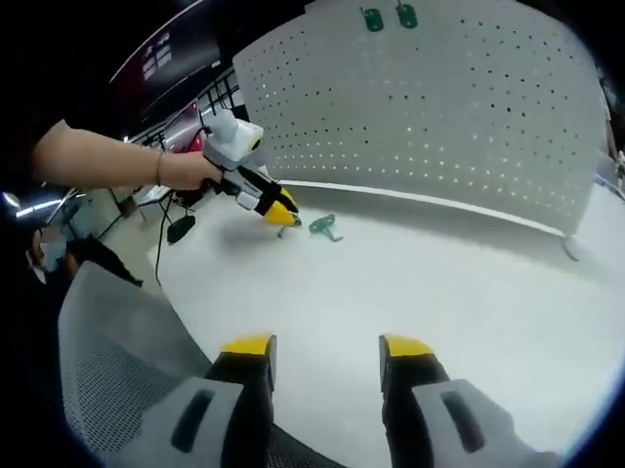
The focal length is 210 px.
Is the surface at (401, 318) or the surface at (222, 113) the nearer one?
Answer:
surface at (401, 318)
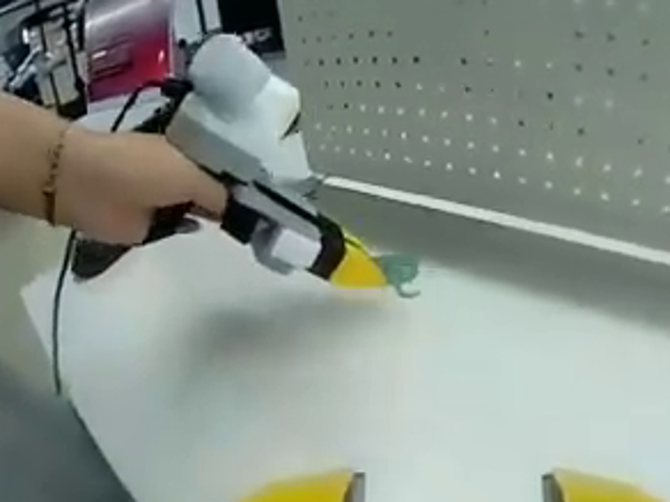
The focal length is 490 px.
Is the surface at (535, 53) or the surface at (434, 457) the nearer one?
Answer:
surface at (434, 457)
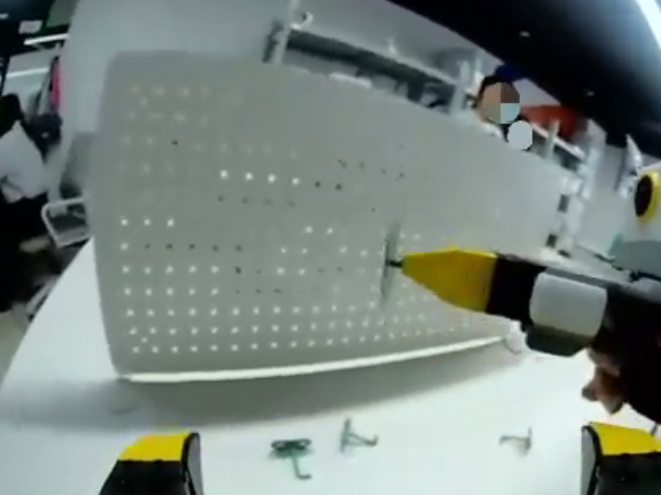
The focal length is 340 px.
Is the surface at (339, 445) or the surface at (344, 303) the nearer one?
Answer:
surface at (339, 445)
